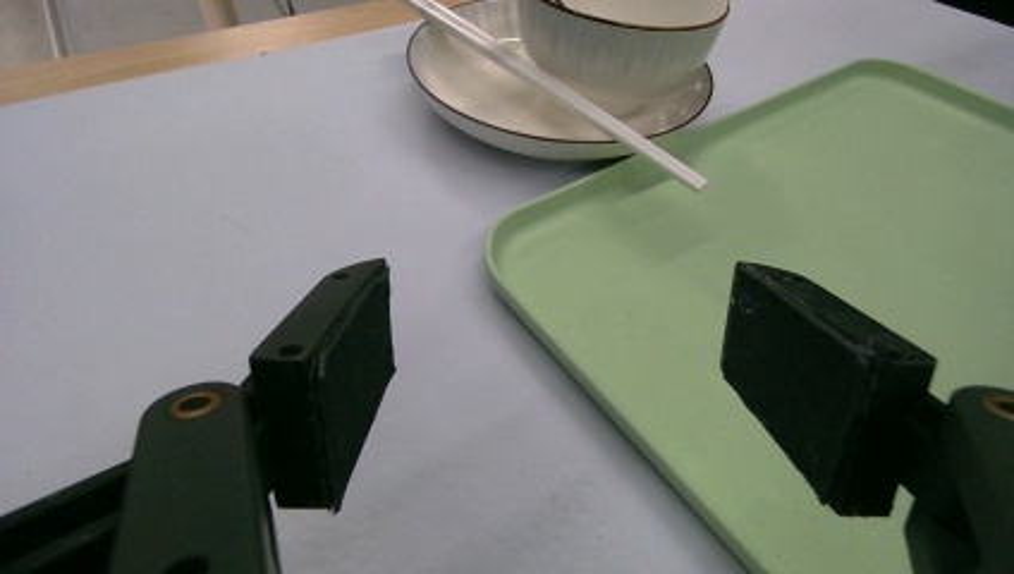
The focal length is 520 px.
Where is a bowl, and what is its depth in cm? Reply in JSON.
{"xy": [625, 49], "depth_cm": 25.4}
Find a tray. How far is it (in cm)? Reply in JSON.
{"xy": [857, 197], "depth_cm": 28.7}
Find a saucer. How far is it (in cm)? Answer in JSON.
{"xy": [498, 108], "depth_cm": 31.6}
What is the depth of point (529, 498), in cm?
17.0
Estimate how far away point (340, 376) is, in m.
0.08
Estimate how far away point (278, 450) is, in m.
0.07
